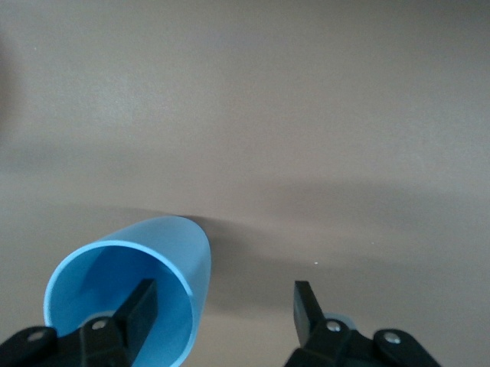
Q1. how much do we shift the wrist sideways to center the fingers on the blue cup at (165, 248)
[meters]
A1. 0.031 meters left.

